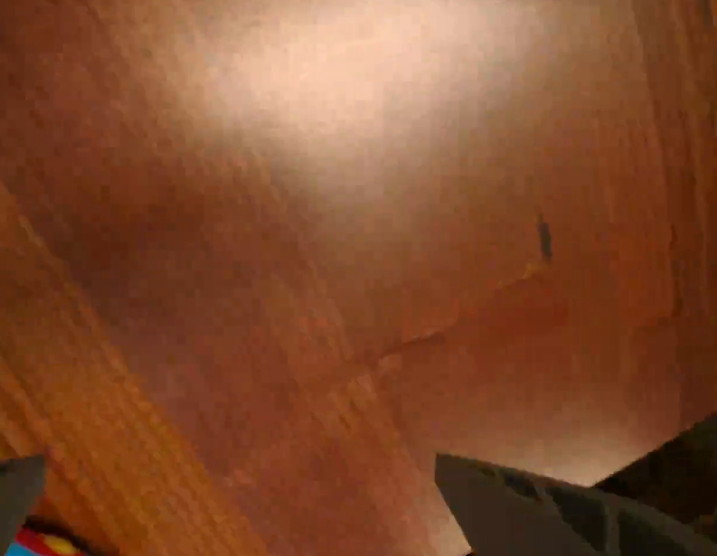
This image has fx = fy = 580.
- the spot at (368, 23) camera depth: 15.8 centimetres
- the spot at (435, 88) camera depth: 17.2 centimetres
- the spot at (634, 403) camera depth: 25.2 centimetres
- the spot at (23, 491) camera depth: 9.0 centimetres
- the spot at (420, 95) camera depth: 17.1 centimetres
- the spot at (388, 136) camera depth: 17.2 centimetres
